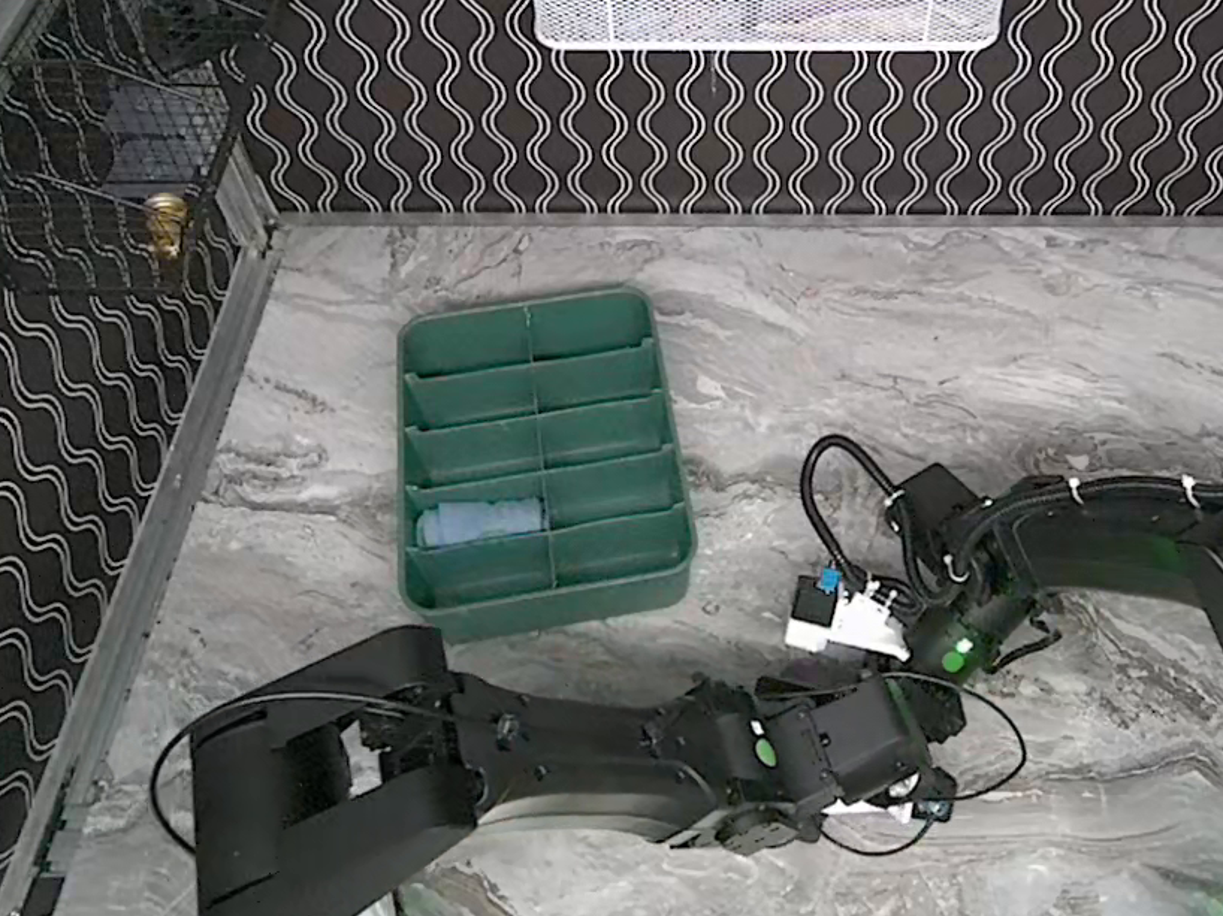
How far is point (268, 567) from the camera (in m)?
0.968
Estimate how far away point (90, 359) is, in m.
0.966
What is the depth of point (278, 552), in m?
0.981
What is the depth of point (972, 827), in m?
0.839
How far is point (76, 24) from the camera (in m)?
0.949
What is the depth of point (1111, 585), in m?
0.634
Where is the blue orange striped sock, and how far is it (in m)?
(468, 517), 0.947 m
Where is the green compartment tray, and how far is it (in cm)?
(561, 399), 102.4 cm
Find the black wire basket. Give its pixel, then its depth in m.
(100, 126), 0.939 m
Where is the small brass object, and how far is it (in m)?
(163, 212), 0.831 m
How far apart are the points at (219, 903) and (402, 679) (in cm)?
10.6
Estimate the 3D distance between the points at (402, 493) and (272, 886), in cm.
51.1
